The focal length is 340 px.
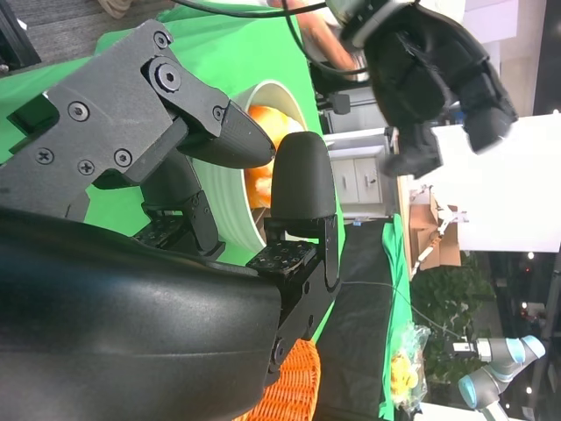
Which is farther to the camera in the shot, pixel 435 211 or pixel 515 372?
pixel 435 211

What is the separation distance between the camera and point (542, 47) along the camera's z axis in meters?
4.377

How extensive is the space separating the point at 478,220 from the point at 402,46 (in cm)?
273.8

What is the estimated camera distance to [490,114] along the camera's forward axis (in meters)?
0.268

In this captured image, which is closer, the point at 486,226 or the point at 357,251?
the point at 357,251

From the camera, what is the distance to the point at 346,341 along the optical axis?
105.2 centimetres

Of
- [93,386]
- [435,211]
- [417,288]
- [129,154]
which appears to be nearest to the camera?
[93,386]

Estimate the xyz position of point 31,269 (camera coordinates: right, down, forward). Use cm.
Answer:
(-4.6, 1.1, 6.1)

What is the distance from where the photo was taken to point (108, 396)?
65 millimetres

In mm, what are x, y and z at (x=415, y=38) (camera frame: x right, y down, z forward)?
(113, -148, 290)

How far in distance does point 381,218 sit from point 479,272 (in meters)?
4.356

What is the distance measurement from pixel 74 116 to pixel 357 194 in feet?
8.340

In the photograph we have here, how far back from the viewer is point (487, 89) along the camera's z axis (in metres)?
0.271

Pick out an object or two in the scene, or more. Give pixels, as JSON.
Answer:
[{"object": "bowl", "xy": [235, 197]}]

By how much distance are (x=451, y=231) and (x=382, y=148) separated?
0.816 metres

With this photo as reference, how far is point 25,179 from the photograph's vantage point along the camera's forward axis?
2.80 inches

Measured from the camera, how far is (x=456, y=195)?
2.608 meters

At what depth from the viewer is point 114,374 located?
0.215 feet
